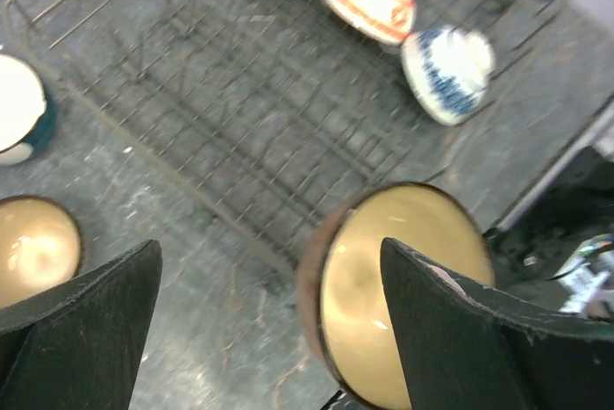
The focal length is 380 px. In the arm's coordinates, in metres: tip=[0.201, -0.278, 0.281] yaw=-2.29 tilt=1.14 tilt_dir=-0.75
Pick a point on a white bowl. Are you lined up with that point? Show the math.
White bowl: at (447, 53)
Where the gripper would land if lowered straight down: (257, 281)
Gap right in the image ~ 0.196 m
Gap up in the image ~ 0.226 m
Image right, in the arm's axes = (cos(yaw), sin(yaw)) = (cos(-2.29), sin(-2.29)) = (-0.659, -0.752)
Image up, in the arm's axes = (-sin(yaw), cos(yaw)) = (0.752, -0.659)
Move = gap right * image right + gap up * image up = 0.196 * (-0.659, -0.752) + 0.226 * (0.752, -0.659) = (0.041, -0.296) m
New position = tip + move = (0.201, -0.278) + (0.041, -0.296) = (0.242, -0.574) m
Distance to move = sqrt(0.041**2 + (-0.296)**2) = 0.299 m
Lined up (within 0.02 m)? 0.299 >= 0.02, so no
